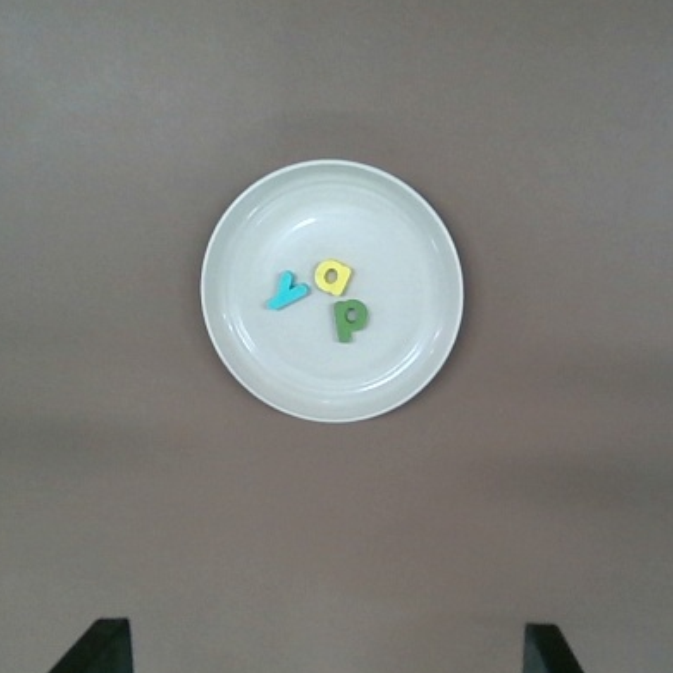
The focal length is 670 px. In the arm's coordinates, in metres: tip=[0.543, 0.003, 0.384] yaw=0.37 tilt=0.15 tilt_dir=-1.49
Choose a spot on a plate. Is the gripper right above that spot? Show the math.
Plate: pixel (336, 348)
Going straight down, the gripper lands at: (380, 346)
Gap right in the image ~ -0.035 m
Gap up in the image ~ -0.002 m
Image right, in the arm's axes = (cos(yaw), sin(yaw)) = (cos(0.37), sin(0.37)) = (0.932, 0.362)
Image up, in the arm's axes = (-sin(yaw), cos(yaw)) = (-0.362, 0.932)
Move = gap right * image right + gap up * image up = -0.035 * (0.932, 0.362) + (-0.002) * (-0.362, 0.932) = (-0.032, -0.015) m
Goal = tip + move = (0.543, 0.003) + (-0.032, -0.015) = (0.511, -0.012) m
Length of the move = sqrt((-0.032)**2 + (-0.015)**2) = 0.035 m
Lined up (within 0.02 m)? 0.035 >= 0.02, so no
